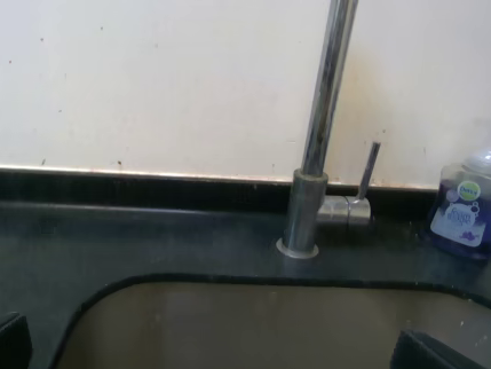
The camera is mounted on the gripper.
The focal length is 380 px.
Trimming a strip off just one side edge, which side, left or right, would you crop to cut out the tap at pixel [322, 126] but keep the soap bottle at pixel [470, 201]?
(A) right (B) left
B
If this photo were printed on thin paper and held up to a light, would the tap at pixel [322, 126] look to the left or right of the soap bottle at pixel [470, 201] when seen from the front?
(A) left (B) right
A
